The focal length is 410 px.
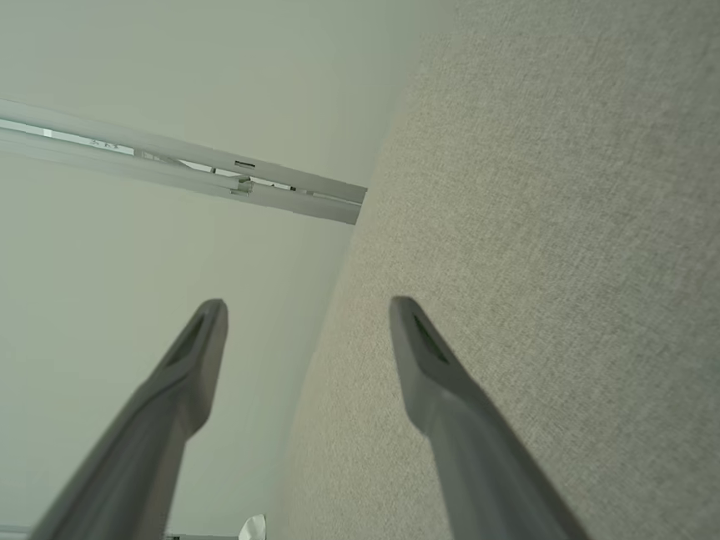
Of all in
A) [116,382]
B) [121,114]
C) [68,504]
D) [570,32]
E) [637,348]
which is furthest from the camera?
[116,382]

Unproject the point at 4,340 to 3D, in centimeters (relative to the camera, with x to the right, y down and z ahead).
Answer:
(-69.6, 13.9, 69.9)

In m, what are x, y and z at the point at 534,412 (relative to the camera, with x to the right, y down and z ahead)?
(0.075, 0.062, 0.189)

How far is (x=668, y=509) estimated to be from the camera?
0.141 m

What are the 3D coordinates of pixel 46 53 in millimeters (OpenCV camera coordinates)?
(-474, -333, 553)

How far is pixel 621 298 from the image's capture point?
167 millimetres

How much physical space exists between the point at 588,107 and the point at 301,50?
56.5cm

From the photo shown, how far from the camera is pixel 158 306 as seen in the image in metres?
0.755

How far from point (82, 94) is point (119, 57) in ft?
0.281

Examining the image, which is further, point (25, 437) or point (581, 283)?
point (25, 437)

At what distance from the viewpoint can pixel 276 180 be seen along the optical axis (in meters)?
0.724

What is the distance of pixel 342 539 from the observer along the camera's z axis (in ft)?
1.058

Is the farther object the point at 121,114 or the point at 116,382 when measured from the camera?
the point at 116,382

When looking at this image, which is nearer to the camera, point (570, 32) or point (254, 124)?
point (570, 32)

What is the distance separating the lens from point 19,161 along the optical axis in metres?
0.593

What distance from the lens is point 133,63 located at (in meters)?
0.592

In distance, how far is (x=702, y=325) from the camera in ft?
0.468

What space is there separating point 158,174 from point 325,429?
51.6 cm

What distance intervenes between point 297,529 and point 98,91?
0.681 metres

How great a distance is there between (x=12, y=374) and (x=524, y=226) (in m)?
0.973

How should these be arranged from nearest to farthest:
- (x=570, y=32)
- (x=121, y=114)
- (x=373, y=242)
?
(x=570, y=32), (x=373, y=242), (x=121, y=114)

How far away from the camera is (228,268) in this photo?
761 millimetres

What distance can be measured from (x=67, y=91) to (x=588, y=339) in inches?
29.45
